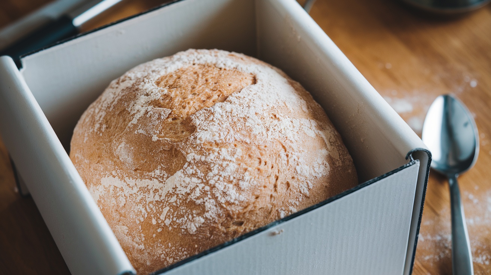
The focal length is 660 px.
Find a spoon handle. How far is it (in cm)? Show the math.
Position in the image: (459, 232)
Edges: (453, 176), (464, 274)
Apparent span = sqrt((464 - 453)^2 + (274 - 176)^2) = 99 px
Physical span: about 7.2 cm
Depth = focal length * physical span / apparent span = 660 * 7.2 / 99 = 48.0 cm
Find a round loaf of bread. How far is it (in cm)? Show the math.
Position in the image: (205, 153)
Edges: (77, 169), (338, 136)
Apparent span = sqrt((338 - 77)^2 + (169 - 136)^2) = 263 px
Physical span: about 16.9 cm
Depth = focal length * physical span / apparent span = 660 * 16.9 / 263 = 42.4 cm
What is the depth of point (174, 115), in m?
0.433
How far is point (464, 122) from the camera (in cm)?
55.4
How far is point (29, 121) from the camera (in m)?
0.420
